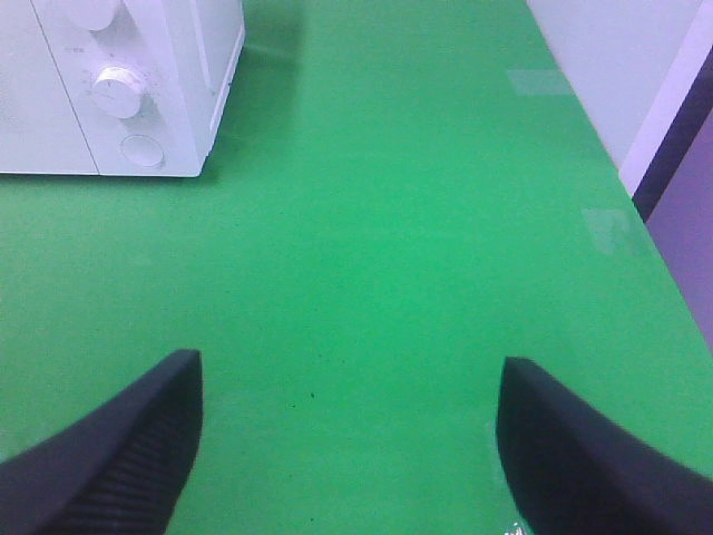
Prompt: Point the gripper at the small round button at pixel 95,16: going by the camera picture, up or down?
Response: The gripper, to aim squarely at the small round button at pixel 95,16, must move in the image up.

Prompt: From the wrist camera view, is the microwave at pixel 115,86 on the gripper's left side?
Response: yes

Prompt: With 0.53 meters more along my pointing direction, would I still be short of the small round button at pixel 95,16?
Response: no

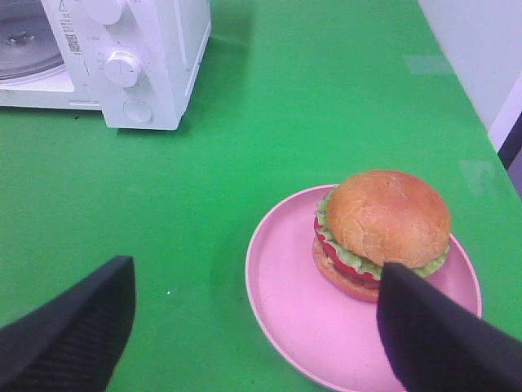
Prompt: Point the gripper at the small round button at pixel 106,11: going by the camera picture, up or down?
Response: The gripper, to aim squarely at the small round button at pixel 106,11, must move in the image up.

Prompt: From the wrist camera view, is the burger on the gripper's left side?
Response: no

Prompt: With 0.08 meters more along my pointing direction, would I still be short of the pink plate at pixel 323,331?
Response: yes

